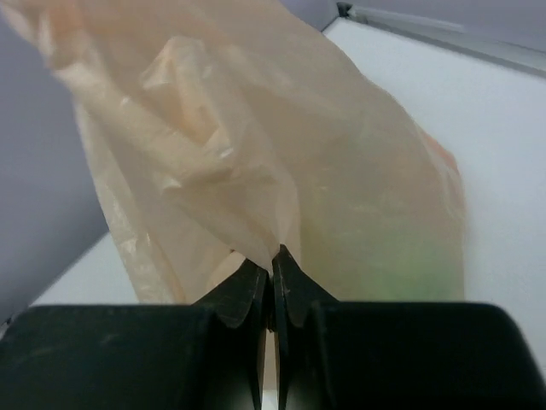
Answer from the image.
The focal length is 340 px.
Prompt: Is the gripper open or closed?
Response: Closed, pinching the material

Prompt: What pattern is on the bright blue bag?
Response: The bag is pale peach, not blue, and has no visible pattern

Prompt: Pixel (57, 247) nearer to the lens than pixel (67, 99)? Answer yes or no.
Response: No

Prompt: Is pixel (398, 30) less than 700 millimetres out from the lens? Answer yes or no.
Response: Yes

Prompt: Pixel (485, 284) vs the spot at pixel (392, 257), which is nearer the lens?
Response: The spot at pixel (392, 257)

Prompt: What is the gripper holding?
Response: A thin, translucent, peach-coloured plastic bag

